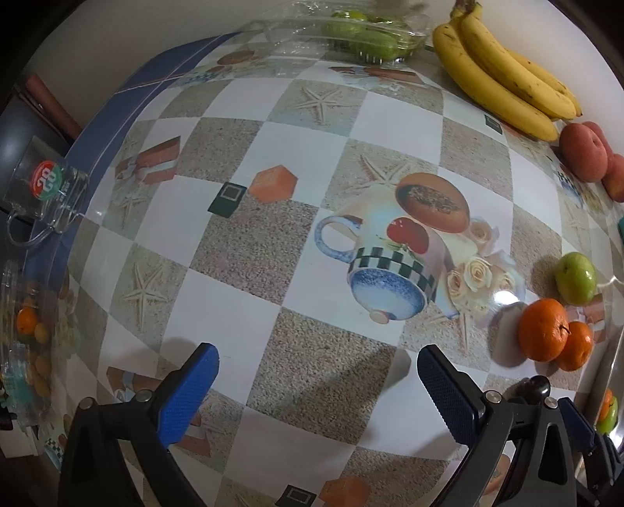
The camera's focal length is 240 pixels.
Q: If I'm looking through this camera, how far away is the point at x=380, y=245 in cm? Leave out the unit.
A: 13.2
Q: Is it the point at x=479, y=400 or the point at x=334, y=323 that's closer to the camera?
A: point at x=479, y=400
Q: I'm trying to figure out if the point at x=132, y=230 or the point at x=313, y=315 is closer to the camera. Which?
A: point at x=313, y=315
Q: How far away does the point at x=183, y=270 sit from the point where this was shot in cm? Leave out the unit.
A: 13.8
